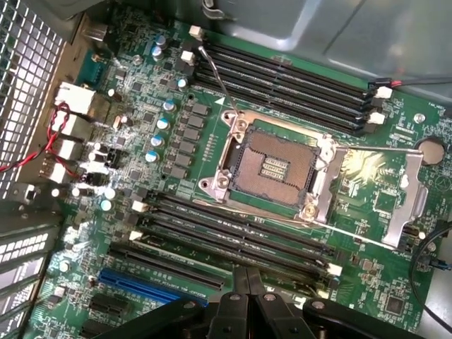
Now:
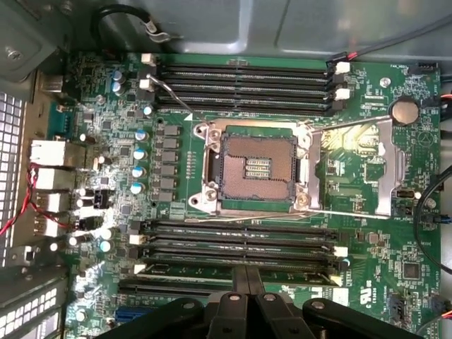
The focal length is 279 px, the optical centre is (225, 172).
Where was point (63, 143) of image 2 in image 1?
[92, 92]
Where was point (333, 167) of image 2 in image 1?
[347, 186]
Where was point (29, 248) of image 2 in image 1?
[32, 188]
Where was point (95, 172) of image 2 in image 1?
[114, 130]
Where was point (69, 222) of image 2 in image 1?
[76, 172]
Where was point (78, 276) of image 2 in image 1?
[70, 227]
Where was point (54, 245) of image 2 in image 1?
[56, 191]
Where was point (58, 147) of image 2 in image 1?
[87, 95]
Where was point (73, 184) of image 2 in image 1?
[89, 136]
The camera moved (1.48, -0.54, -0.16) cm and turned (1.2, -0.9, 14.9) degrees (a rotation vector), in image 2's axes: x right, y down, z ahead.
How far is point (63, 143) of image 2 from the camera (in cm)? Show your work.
Match in image 1: (92, 92)
Lens distortion: small
Without the rotation = (92, 92) rotated by (-1.2, 0.9, -14.9) degrees = (83, 135)
Shift in x = 83 - 63 = 20 px
Pixels from centre = 83 - 225 = -142 px
Depth = (focal length × move right - pixels from centre × move ahead) / shift = (279 × 1.48 - (-142) × (-0.16)) / 20 = (412.92 - 22.72) / 20 = 390.2 / 20 = 19.5 cm
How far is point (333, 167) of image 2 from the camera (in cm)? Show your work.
Match in image 1: (347, 186)
Lens distortion: small
Without the rotation = (347, 186) rotated by (-1.2, 0.9, -14.9) degrees = (352, 159)
Shift in x = 352 - 333 = 19 px
Pixels from centre = 352 - 225 = 127 px
Depth = (focal length × move right - pixels from centre × move ahead) / shift = (279 × 1.48 - 127 × (-0.16)) / 19 = (412.92 - (-20.32)) / 19 = 433.24 / 19 = 22.8 cm
